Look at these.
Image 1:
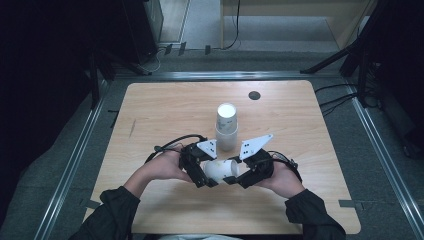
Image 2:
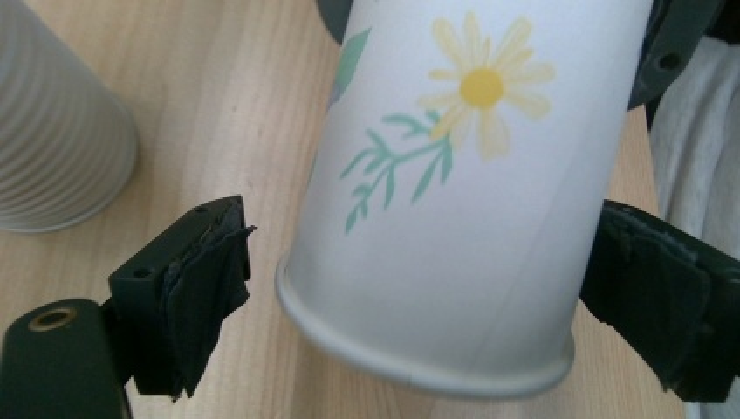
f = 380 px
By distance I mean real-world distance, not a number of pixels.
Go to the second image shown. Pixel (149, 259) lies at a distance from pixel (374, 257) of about 0.04 m.
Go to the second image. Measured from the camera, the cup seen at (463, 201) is 0.06 m away.
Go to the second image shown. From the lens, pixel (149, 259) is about 0.07 m away.
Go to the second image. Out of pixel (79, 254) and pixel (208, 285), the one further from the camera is pixel (79, 254).
